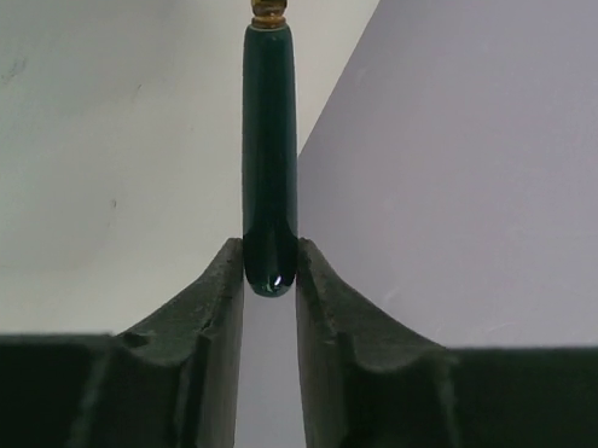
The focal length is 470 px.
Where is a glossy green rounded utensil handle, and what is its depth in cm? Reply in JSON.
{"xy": [270, 239], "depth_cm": 12.9}
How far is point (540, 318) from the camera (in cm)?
34.3
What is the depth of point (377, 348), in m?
0.07
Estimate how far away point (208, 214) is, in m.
0.26
